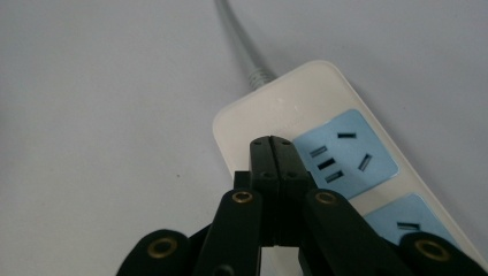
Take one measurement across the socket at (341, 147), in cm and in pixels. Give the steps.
Actual span: about 3.3 cm
Edges: (328, 122), (364, 191)
Apparent span = sqrt((364 - 328)^2 + (191 - 122)^2) = 78 px
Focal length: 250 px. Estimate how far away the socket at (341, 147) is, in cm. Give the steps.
Distance from the camera = focal length * actual span / apparent span = 250 * 3.3 / 78 = 10.6 cm
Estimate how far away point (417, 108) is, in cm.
13.3
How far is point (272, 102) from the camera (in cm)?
12.4
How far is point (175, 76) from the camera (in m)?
0.180
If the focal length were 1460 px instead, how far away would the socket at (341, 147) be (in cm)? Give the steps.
Distance from the camera = focal length * actual span / apparent span = 1460 * 3.3 / 78 = 61.8 cm
